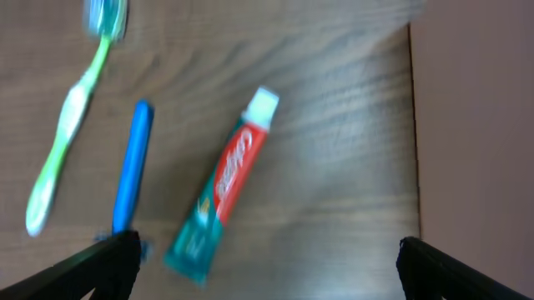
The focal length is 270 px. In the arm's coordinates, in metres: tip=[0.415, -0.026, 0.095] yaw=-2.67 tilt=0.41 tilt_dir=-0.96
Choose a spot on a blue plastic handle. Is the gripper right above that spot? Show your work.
Blue plastic handle: pixel (143, 115)
Going straight down, the gripper lands at: (275, 190)
Offset right in the image ≈ -0.092 m
Offset up in the image ≈ 0.054 m
Image right, in the arm's axes = (cos(yaw), sin(yaw)) = (cos(-2.67), sin(-2.67)) = (-0.891, -0.454)
Image up, in the arm's axes = (-sin(yaw), cos(yaw)) = (0.454, -0.891)
Move = offset right · image right + offset up · image up = -0.092 · (-0.891, -0.454) + 0.054 · (0.454, -0.891) = (0.106, -0.006) m
New position = tip + move = (0.415, -0.026) + (0.106, -0.006) = (0.521, -0.032) m
Distance to move = √(0.106² + (-0.006)²) = 0.106 m
Lined up (within 0.02 m)? 0.106 ≥ 0.02, so no
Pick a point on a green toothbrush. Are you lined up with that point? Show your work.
Green toothbrush: pixel (97, 17)
Going straight down, the gripper lands at: (275, 190)
Offset right in the image ≈ -0.118 m
Offset up in the image ≈ 0.117 m
Image right, in the arm's axes = (cos(yaw), sin(yaw)) = (cos(-2.67), sin(-2.67)) = (-0.891, -0.454)
Image up, in the arm's axes = (-sin(yaw), cos(yaw)) = (0.454, -0.891)
Move = offset right · image right + offset up · image up = -0.118 · (-0.891, -0.454) + 0.117 · (0.454, -0.891) = (0.158, -0.051) m
New position = tip + move = (0.415, -0.026) + (0.158, -0.051) = (0.573, -0.077) m
Distance to move = √(0.158² + (-0.051)²) = 0.166 m
Lined up (within 0.02 m)? 0.166 ≥ 0.02, so no
